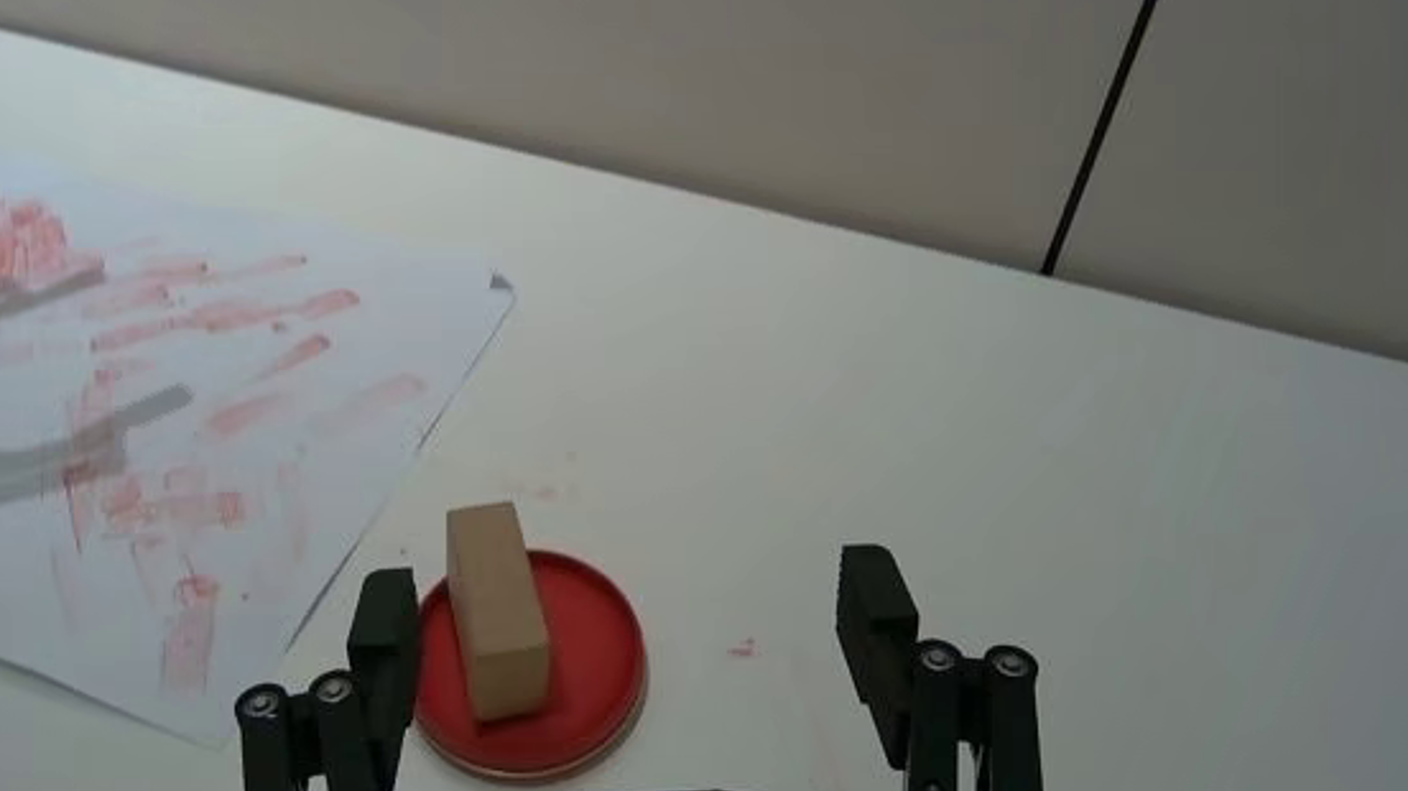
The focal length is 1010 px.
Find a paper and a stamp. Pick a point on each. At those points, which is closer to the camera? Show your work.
Paper: pixel (98, 406), depth ≈ 34.2 cm
Stamp: pixel (493, 606), depth ≈ 23.9 cm
Compare the depths: 23.9 < 34.2
Closer to the camera: stamp
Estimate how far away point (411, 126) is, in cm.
50.2
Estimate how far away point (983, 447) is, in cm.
34.3
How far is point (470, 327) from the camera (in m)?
0.379
